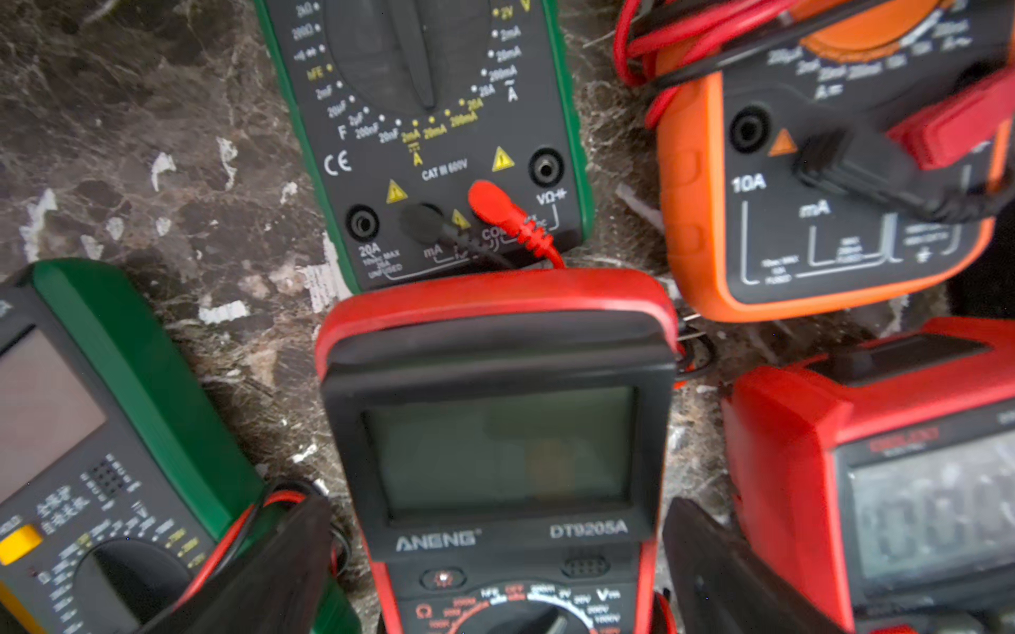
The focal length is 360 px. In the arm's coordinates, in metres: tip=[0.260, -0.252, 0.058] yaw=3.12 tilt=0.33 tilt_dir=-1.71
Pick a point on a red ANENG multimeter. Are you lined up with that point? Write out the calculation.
Red ANENG multimeter: at (494, 455)
Spot straight below the gripper: (496, 517)
Offset right in the picture ≈ 0.000 m
Offset up in the picture ≈ 0.021 m
Picture right, in the arm's axes = (cos(yaw), sin(yaw)) = (cos(3.12), sin(3.12)) = (-1.000, 0.022)
Picture up, in the arm's axes = (-sin(yaw), cos(yaw)) = (-0.022, -1.000)
Move = offset right × picture right + offset up × picture up = 0.000 × (-1.000, 0.022) + 0.021 × (-0.022, -1.000) = (0.000, -0.021) m
Goal = tip + move = (0.260, -0.252) + (0.000, -0.021) = (0.260, -0.273) m
Length of the move = √(0.000² + (-0.021)²) = 0.021 m
Lined up (within 0.02 m)? 0.021 ≥ 0.02, so no
